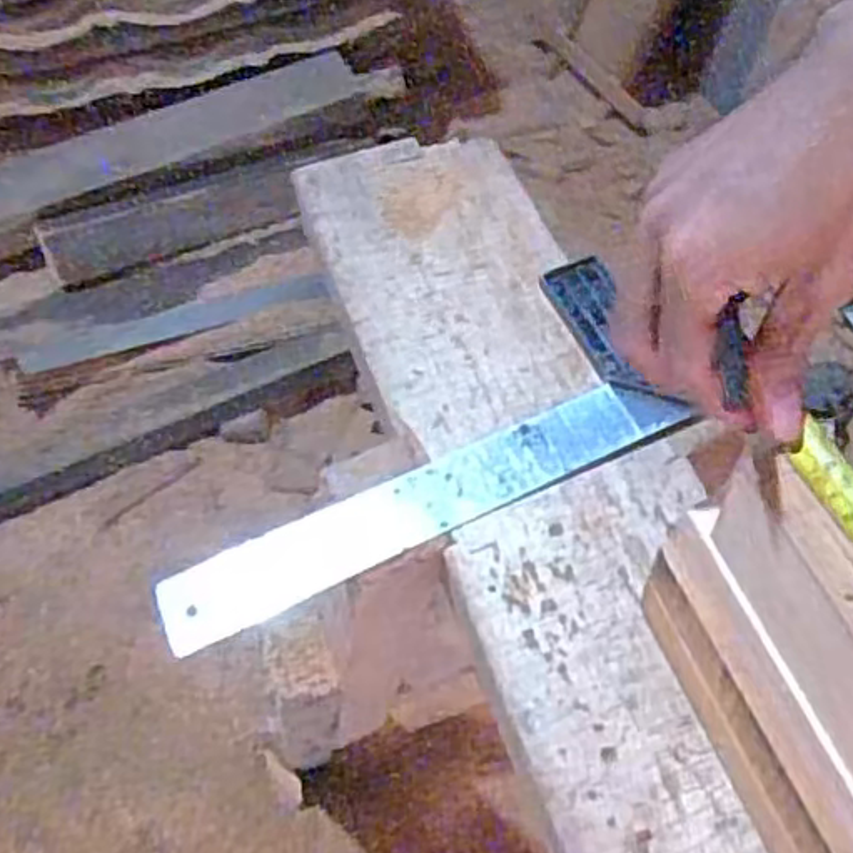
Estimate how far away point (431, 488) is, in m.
0.535
